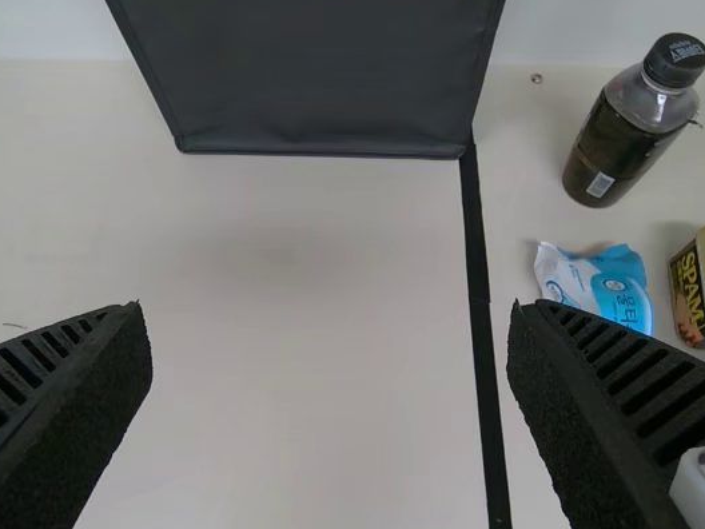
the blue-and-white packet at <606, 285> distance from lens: 16.6 inches.
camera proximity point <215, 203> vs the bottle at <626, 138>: The bottle at <626, 138>.
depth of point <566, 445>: 3.3 inches.
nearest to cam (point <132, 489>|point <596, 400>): Point <596, 400>.
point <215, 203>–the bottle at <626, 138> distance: 15.0 inches.
